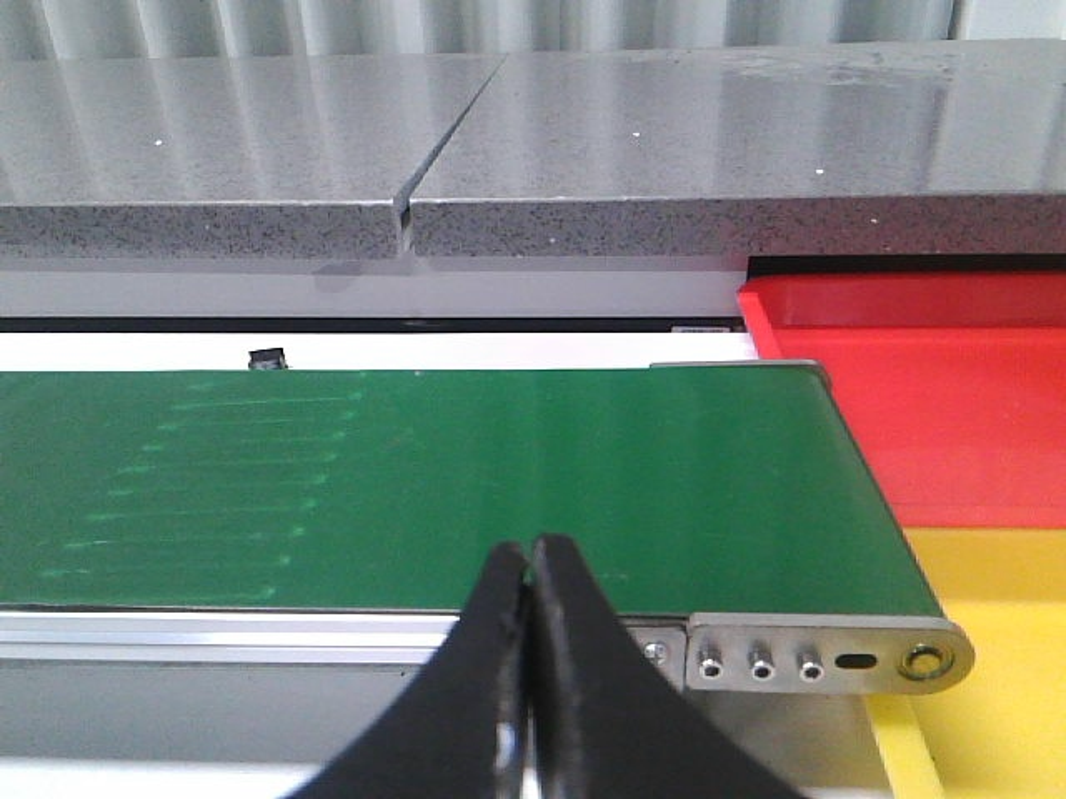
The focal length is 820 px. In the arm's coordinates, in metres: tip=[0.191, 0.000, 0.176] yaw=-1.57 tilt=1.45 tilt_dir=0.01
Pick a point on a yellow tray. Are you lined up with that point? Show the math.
Yellow tray: pixel (998, 666)
Where the gripper would land if it went straight down: below the picture
Error right in the picture ≈ 0.155 m
Error up in the picture ≈ 0.132 m
Picture right, in the arm's axes = (cos(yaw), sin(yaw)) = (cos(-1.57), sin(-1.57)) = (0.001, -1.000)
Picture up, in the arm's axes = (-sin(yaw), cos(yaw)) = (1.000, 0.001)
Move = error right × picture right + error up × picture up = 0.155 × (0.001, -1.000) + 0.132 × (1.000, 0.001) = (0.132, -0.155) m
Goal = tip + move = (0.191, 0.000) + (0.132, -0.155) = (0.323, -0.155) m
Distance to move = √(0.132² + (-0.155)²) = 0.204 m
Lined up (within 0.02 m)? 0.204 ≥ 0.02, so no
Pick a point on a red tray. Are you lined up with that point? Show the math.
Red tray: pixel (933, 383)
Where the gripper would land if it went straight down: below the picture
Error right in the picture ≈ 0.220 m
Error up in the picture ≈ 0.339 m
Picture right, in the arm's axes = (cos(yaw), sin(yaw)) = (cos(-1.57), sin(-1.57)) = (0.001, -1.000)
Picture up, in the arm's axes = (-sin(yaw), cos(yaw)) = (1.000, 0.001)
Move = error right × picture right + error up × picture up = 0.220 × (0.001, -1.000) + 0.339 × (1.000, 0.001) = (0.339, -0.220) m
Goal = tip + move = (0.191, 0.000) + (0.339, -0.220) = (0.530, -0.220) m
Distance to move = √(0.339² + (-0.220)²) = 0.404 m
Lined up (within 0.02 m)? 0.404 ≥ 0.02, so no
